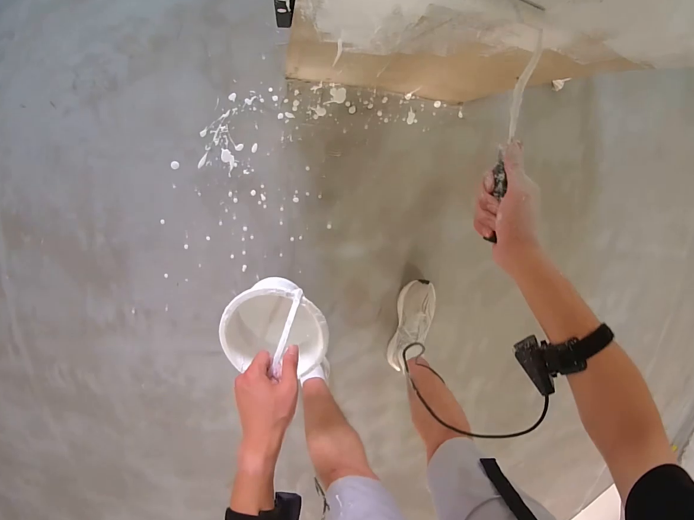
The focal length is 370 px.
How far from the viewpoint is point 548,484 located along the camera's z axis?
4.970ft

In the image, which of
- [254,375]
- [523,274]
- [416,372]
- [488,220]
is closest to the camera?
[523,274]

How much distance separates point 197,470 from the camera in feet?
3.608

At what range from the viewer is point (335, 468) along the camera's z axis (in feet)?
2.009

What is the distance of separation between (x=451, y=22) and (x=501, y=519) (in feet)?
2.447

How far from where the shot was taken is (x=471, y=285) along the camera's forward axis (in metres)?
1.106

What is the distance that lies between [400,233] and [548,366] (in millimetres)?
718

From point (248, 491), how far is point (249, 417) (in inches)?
3.61

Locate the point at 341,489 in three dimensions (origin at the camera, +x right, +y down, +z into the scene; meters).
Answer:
(-0.026, 0.403, 0.556)

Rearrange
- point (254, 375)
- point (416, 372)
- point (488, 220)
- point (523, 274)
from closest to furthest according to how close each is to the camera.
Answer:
point (523, 274) → point (488, 220) → point (254, 375) → point (416, 372)

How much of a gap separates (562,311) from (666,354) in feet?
7.222

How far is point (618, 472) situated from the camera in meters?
0.246

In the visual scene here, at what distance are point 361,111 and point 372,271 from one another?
0.449 meters

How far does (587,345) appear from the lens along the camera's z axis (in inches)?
11.91

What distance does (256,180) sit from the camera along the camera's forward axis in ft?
3.013

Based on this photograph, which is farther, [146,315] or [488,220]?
[146,315]

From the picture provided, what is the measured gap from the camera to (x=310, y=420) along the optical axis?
789 mm

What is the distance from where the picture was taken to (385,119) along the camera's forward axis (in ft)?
3.031

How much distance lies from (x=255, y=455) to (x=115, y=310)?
821 millimetres

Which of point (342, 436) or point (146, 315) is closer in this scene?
point (342, 436)

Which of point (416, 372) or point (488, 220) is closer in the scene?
point (488, 220)

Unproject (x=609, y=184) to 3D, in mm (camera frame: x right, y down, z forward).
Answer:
(999, -325, 1129)

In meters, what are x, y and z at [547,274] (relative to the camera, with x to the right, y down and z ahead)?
(0.202, 0.012, 0.329)
